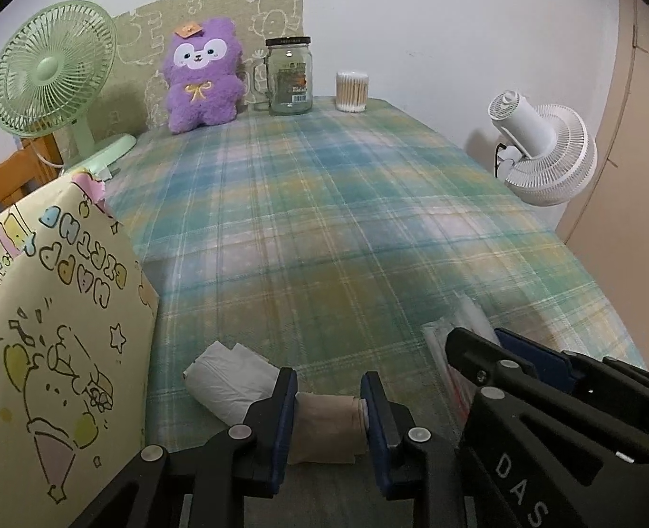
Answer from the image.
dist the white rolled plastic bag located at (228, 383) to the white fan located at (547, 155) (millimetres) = 722
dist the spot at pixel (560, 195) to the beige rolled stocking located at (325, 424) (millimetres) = 670
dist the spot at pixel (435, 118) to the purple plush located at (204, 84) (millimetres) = 522
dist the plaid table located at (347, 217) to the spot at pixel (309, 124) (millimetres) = 248
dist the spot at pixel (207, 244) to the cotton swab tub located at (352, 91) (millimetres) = 391
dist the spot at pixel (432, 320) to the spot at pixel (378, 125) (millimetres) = 342
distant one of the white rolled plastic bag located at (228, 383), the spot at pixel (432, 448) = white rolled plastic bag located at (228, 383)
